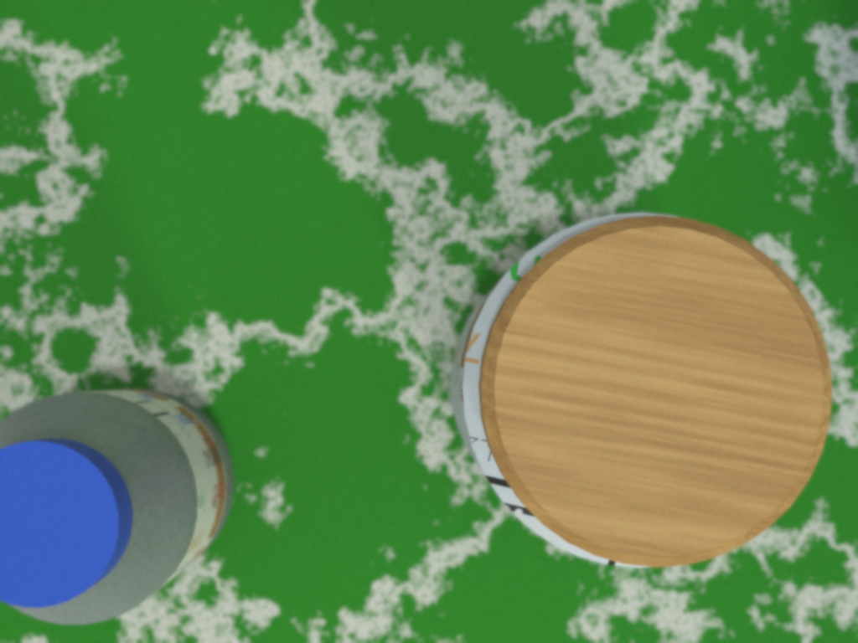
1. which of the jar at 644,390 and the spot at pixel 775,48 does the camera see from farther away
the spot at pixel 775,48
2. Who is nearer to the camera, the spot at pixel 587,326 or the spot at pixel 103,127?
the spot at pixel 587,326
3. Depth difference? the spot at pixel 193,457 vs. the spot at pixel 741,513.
74 mm
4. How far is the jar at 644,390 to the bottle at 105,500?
99 mm
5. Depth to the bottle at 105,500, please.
265 mm
